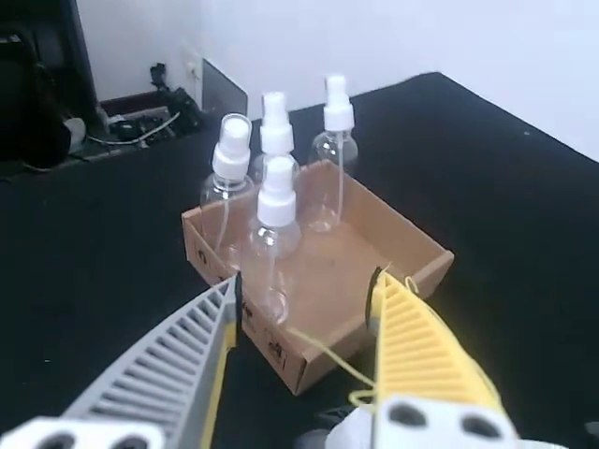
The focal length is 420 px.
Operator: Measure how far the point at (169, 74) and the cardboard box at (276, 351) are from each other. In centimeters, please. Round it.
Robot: Roughly 164 cm.
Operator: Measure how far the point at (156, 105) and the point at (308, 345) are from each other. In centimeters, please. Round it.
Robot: Roughly 164 cm.
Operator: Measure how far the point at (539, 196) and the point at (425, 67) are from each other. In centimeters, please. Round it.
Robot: Roughly 35 cm.
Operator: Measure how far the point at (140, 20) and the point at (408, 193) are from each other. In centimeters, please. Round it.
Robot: Roughly 141 cm.
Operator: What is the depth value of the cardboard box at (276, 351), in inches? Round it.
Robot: The depth is 11 in.
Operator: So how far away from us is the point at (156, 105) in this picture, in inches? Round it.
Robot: 69 in, roughly.
